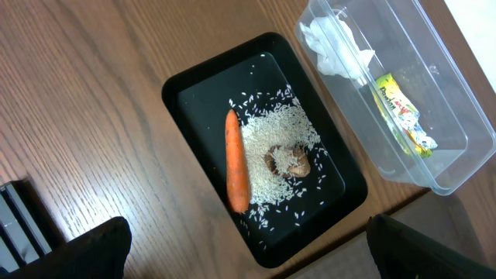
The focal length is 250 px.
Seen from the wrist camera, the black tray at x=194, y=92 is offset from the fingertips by 7.7 centimeters to the left.
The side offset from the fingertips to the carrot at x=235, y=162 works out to 1.8 centimeters to the left.
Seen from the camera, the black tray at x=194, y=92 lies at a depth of 34.8 centimeters.
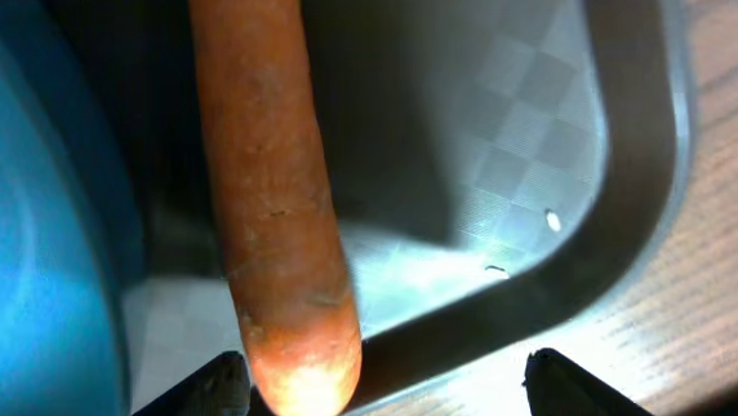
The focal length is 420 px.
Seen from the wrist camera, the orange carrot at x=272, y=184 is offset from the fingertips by 2.2 centimeters to the left.
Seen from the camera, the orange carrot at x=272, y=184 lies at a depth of 8.3 centimeters.
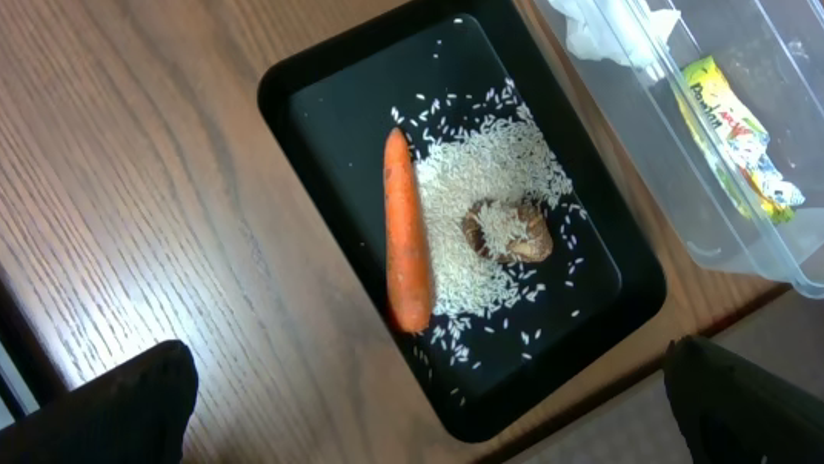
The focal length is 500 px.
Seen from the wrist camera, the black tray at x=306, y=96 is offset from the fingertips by 8.8 centimeters to the left.
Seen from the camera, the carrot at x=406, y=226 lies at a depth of 33.2 centimeters.
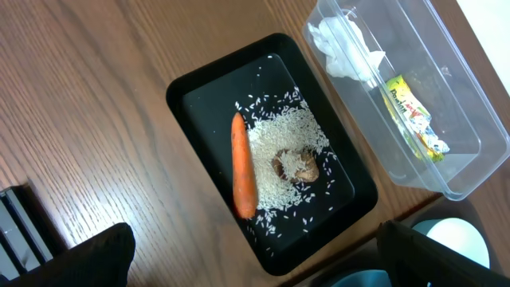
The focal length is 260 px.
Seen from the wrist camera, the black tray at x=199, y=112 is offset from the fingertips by 7.6 centimeters to the left.
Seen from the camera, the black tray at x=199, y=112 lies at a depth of 34.5 centimeters.
